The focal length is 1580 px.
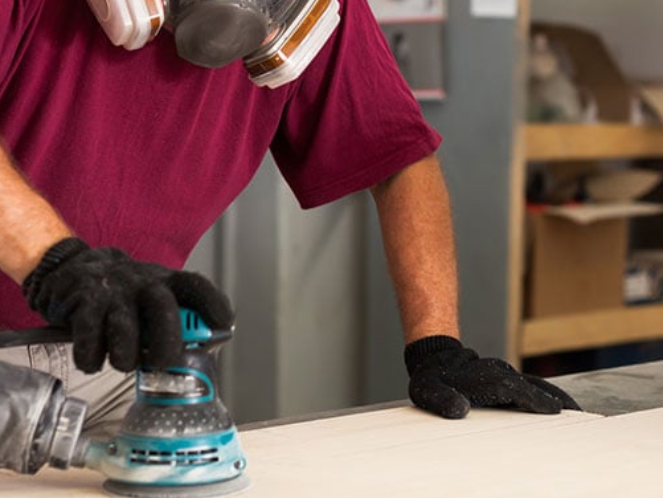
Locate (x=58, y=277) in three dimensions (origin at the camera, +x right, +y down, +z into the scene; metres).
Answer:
(-0.23, 0.02, 1.35)

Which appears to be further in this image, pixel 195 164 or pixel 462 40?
pixel 462 40

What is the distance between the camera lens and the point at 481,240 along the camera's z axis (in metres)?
4.08

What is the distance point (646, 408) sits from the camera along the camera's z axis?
6.24 feet

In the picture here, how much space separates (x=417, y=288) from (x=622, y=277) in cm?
255

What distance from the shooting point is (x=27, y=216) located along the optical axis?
56.8 inches

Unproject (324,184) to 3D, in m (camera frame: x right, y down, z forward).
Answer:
(-0.01, -0.08, 2.07)

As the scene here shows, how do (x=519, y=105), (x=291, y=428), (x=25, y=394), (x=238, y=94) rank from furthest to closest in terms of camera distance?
(x=519, y=105)
(x=238, y=94)
(x=291, y=428)
(x=25, y=394)

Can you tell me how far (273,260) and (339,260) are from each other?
0.23 meters

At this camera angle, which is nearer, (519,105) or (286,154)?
(286,154)

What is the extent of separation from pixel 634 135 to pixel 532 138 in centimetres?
37

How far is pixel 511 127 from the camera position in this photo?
13.2 feet

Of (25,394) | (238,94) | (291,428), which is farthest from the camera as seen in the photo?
(238,94)

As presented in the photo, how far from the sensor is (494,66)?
4.02m

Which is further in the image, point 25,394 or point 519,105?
point 519,105

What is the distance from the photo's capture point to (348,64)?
202cm

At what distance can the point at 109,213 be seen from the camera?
1828 mm

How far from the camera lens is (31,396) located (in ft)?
4.32

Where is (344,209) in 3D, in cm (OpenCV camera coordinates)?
(4, -11, 450)

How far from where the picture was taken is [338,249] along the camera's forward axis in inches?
179

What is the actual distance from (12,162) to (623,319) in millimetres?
3053

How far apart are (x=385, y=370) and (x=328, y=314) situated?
0.85 ft

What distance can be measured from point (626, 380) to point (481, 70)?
2041mm
